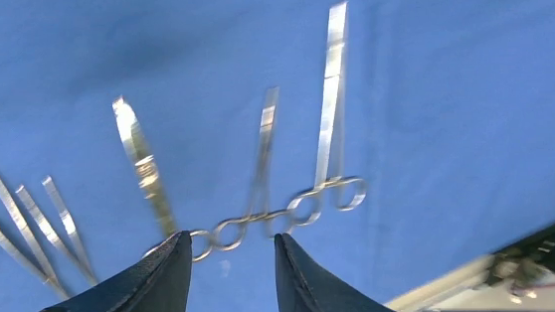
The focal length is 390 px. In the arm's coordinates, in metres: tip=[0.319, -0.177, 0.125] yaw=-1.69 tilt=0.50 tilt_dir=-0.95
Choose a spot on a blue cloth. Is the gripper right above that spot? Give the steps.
Blue cloth: at (43, 36)
Going straight down, the gripper lands at: (174, 134)
Error right in the image ~ -0.058 m
Error up in the image ~ 0.061 m
Image right, in the arm's axes = (cos(yaw), sin(yaw)) = (cos(-1.69), sin(-1.69)) = (-0.119, -0.993)
Image up, in the arm's axes = (-sin(yaw), cos(yaw)) = (0.993, -0.119)
Move = error right * image right + error up * image up = -0.058 * (-0.119, -0.993) + 0.061 * (0.993, -0.119) = (0.067, 0.050) m
Target = tip + move = (0.319, -0.177) + (0.067, 0.050) = (0.386, -0.127) m
Distance to move = sqrt(0.067**2 + 0.050**2) = 0.084 m
Lined up (within 0.02 m)? 0.084 >= 0.02, so no
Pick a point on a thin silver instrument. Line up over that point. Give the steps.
Thin silver instrument: at (332, 115)
Going straight down, the gripper lands at: (174, 134)
Error right in the image ~ 0.110 m
Error up in the image ~ -0.003 m
Image right, in the arm's axes = (cos(yaw), sin(yaw)) = (cos(-1.69), sin(-1.69)) = (-0.119, -0.993)
Image up, in the arm's axes = (-sin(yaw), cos(yaw)) = (0.993, -0.119)
Move = error right * image right + error up * image up = 0.110 * (-0.119, -0.993) + (-0.003) * (0.993, -0.119) = (-0.016, -0.109) m
Target = tip + move = (0.319, -0.177) + (-0.016, -0.109) = (0.303, -0.286) m
Distance to move = sqrt((-0.016)**2 + (-0.109)**2) = 0.110 m
Already lined up (within 0.02 m)? 0.110 >= 0.02, so no
